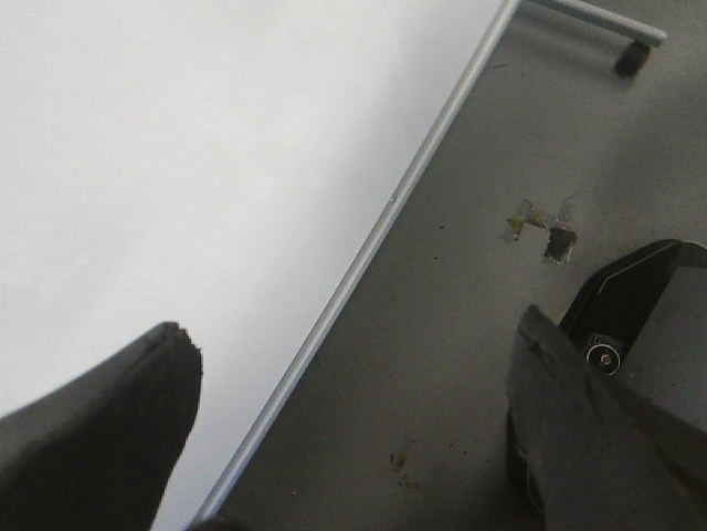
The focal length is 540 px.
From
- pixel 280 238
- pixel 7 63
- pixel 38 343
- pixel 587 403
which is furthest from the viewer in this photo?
pixel 280 238

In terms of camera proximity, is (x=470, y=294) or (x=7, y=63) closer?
(x=7, y=63)

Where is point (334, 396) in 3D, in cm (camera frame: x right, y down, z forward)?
(-4.0, 30.9, 107.7)

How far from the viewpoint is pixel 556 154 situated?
108.6 centimetres

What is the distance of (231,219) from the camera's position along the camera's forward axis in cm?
37.5

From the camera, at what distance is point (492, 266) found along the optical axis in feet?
3.50

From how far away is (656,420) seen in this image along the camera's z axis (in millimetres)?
77

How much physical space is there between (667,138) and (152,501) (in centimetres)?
117.1

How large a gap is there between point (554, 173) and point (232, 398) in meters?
0.86

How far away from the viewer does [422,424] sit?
3.383 ft

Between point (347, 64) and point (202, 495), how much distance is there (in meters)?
0.35

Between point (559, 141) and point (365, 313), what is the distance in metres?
0.52

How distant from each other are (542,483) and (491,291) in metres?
0.99

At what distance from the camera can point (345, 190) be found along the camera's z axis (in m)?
0.43

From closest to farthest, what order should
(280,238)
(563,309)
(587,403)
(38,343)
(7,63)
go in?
(587,403) → (7,63) → (38,343) → (280,238) → (563,309)

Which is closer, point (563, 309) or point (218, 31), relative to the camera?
point (218, 31)

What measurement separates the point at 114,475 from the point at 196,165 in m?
0.28

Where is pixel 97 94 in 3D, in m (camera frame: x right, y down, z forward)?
(-0.142, -0.081, 0.303)

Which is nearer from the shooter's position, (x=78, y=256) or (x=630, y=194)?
(x=78, y=256)

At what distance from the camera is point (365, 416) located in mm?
1056

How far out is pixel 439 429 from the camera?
1023 millimetres

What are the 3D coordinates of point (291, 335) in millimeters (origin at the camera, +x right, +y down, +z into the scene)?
(-52, 77, 443)

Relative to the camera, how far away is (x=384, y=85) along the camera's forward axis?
425 millimetres
